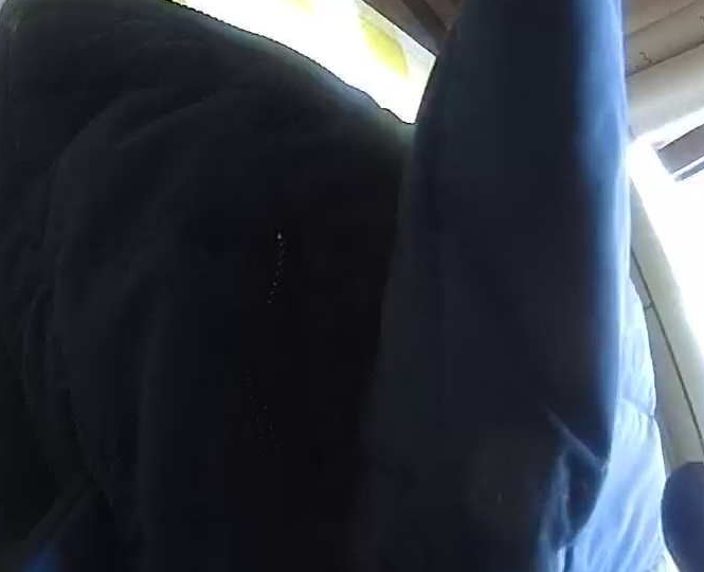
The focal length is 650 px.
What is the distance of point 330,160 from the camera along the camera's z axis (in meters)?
0.12

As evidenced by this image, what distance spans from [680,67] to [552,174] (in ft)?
2.29

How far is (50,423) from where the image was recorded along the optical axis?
116 millimetres

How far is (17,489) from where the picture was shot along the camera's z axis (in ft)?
0.41

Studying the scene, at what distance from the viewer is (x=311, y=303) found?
0.11 m

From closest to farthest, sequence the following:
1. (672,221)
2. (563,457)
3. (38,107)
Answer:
(563,457), (38,107), (672,221)

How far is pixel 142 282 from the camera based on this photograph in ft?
0.34

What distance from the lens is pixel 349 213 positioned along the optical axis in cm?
11.4

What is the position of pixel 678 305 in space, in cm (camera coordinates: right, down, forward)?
(36.3, 2.2, 66.7)

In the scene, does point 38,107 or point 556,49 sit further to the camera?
point 38,107

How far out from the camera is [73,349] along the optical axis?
10.5cm

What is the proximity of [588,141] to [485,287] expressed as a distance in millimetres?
24

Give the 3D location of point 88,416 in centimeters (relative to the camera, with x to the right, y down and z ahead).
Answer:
(-4.4, 2.1, 10.1)

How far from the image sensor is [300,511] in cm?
10.0

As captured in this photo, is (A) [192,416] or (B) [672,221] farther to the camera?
(B) [672,221]

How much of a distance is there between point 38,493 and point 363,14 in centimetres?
50.1

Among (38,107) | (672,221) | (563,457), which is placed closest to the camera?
(563,457)

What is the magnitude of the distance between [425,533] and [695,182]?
48.57 inches

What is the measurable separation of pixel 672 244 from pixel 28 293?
2.664 ft

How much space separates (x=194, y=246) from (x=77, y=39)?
0.250 ft

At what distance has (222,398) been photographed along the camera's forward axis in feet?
0.32

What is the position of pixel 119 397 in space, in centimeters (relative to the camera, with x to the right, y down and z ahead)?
(-3.8, 1.8, 10.0)

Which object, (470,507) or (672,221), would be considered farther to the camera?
(672,221)
